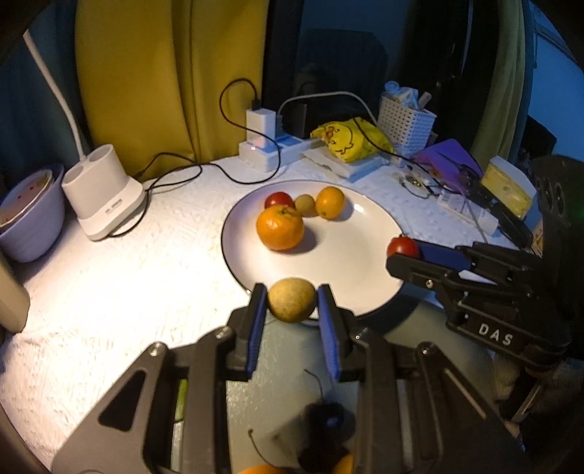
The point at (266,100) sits 36.2 cm from the camera.
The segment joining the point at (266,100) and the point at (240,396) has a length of 43.5 cm.
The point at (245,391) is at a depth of 12.6 cm.
